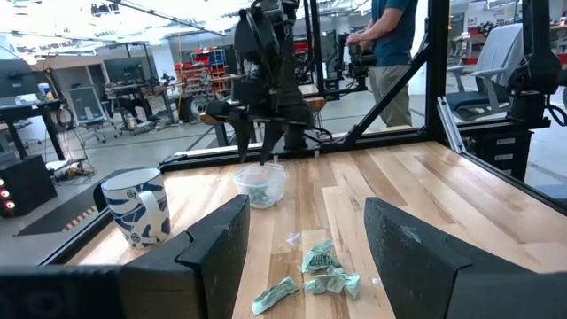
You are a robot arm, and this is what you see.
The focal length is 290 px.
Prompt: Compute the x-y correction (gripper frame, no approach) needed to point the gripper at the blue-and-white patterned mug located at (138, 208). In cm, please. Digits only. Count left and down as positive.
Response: (22.2, 14.7)

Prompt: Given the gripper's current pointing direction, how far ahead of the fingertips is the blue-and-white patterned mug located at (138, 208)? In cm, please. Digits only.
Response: 26.5

